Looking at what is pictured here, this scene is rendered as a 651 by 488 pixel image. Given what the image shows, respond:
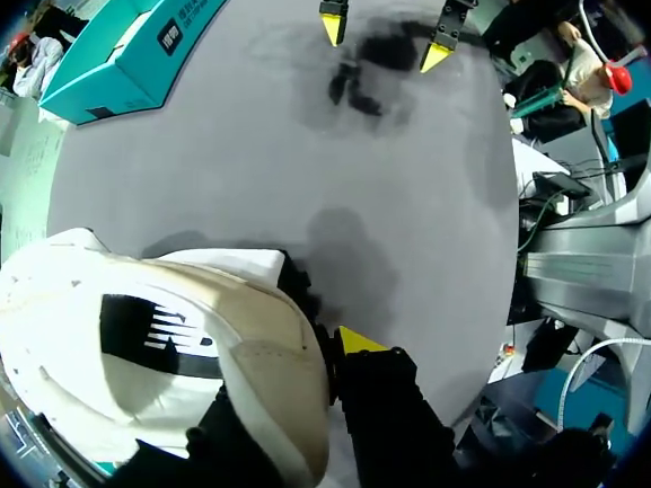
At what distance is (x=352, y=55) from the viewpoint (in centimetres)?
29.9

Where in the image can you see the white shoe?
[146,344]

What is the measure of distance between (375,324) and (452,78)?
444mm

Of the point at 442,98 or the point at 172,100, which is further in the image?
the point at 442,98

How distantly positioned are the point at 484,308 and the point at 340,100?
15.50 inches

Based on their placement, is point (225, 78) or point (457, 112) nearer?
point (225, 78)

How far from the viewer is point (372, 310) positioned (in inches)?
11.96

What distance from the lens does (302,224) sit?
296mm

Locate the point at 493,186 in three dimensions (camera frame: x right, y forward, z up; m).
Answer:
(0.280, 0.318, 0.095)

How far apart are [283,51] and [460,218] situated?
1.268ft

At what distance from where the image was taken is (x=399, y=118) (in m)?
0.30

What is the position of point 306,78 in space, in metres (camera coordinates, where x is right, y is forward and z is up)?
(-0.030, 0.294, 0.248)

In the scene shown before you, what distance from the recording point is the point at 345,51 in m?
0.30

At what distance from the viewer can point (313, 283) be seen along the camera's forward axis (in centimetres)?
29.8

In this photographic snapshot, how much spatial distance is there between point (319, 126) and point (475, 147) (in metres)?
0.26

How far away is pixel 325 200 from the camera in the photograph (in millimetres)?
298

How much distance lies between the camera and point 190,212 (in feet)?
0.93

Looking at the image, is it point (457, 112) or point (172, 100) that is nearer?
point (172, 100)
